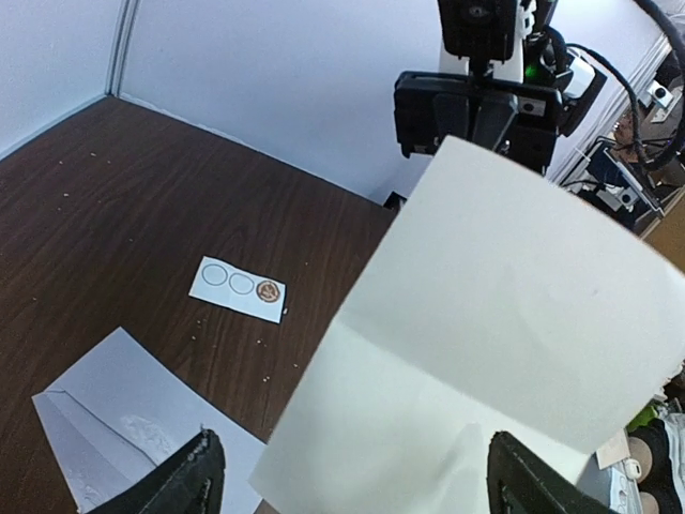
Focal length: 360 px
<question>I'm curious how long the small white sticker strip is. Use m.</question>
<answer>0.115 metres</answer>
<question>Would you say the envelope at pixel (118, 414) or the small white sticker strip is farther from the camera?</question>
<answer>The small white sticker strip</answer>
